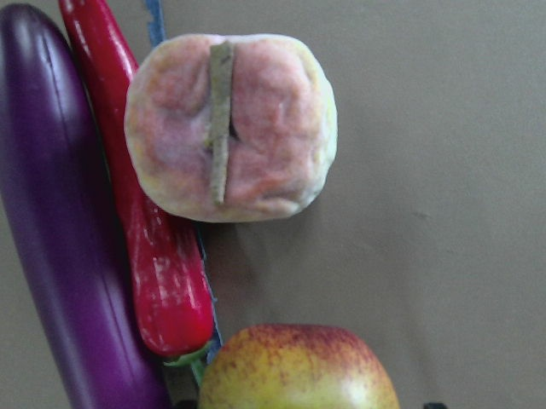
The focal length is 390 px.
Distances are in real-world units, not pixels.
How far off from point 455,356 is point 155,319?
0.444 feet

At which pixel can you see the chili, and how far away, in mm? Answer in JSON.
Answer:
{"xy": [146, 239], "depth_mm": 165}

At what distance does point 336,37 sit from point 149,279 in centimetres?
14.1

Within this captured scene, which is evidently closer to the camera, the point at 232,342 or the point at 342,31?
the point at 232,342

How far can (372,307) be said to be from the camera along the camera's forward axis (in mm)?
185

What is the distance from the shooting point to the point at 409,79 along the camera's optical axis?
7.35 inches

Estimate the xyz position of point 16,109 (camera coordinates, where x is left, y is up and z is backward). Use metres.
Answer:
(0.098, 0.036, -0.149)

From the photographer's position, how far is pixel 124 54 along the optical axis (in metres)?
0.17

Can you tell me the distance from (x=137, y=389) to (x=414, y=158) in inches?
6.18

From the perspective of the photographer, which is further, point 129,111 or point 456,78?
point 456,78

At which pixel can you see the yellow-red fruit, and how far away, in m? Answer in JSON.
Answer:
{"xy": [299, 371], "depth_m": 0.130}

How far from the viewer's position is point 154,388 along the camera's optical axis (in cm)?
16.5

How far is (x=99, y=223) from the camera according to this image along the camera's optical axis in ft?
0.53

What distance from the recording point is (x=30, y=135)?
0.494 ft

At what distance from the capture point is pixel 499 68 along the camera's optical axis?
184mm

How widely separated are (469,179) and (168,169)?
0.448 ft

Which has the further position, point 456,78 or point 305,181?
point 456,78

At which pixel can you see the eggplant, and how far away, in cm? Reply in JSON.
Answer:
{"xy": [51, 256], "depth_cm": 15.3}

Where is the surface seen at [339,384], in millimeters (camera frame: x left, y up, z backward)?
(-21, -59, -129)

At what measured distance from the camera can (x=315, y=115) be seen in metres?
0.13
